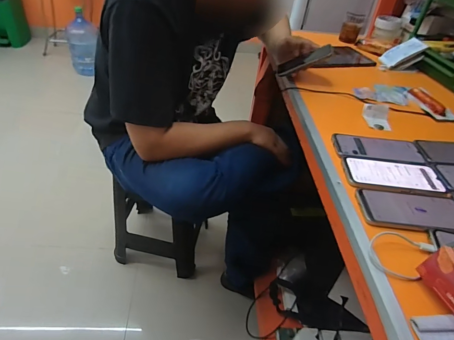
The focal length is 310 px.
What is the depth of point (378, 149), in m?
0.64
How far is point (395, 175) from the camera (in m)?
0.57
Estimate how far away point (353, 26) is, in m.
1.12
